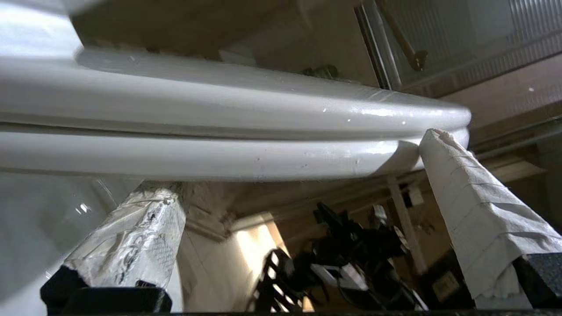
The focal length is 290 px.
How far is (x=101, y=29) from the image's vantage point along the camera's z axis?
784 millimetres

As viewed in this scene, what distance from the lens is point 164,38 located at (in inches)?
30.48

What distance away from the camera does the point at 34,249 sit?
1.427 feet

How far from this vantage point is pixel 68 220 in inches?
18.17

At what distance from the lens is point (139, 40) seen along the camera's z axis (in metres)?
0.78

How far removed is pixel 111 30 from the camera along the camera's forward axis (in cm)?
78.0

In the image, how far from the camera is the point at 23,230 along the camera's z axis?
17.00 inches

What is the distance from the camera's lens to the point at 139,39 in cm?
77.5

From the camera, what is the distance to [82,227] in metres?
0.47
